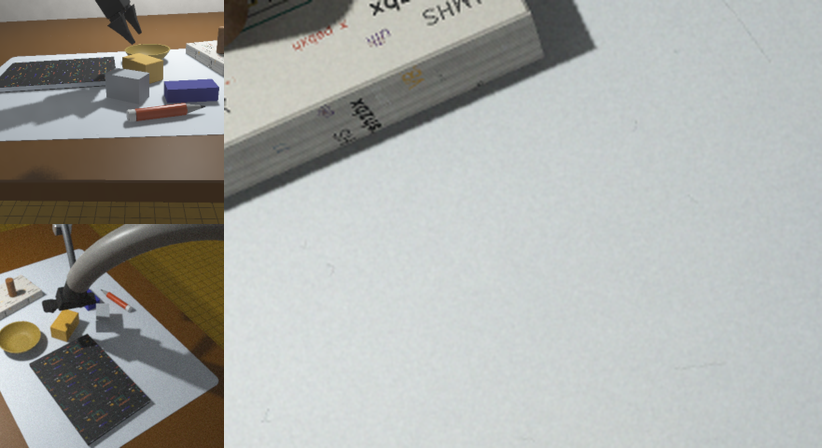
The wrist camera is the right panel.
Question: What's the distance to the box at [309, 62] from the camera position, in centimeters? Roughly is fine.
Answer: Close to 27 cm.

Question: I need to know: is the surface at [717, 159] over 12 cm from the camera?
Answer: Yes

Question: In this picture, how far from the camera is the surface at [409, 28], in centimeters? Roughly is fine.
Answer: 27 cm.

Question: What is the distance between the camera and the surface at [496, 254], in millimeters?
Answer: The camera is 273 mm from the surface at [496, 254].

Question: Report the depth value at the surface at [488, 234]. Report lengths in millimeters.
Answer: 275 mm or so.

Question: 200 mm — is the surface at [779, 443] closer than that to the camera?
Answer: No

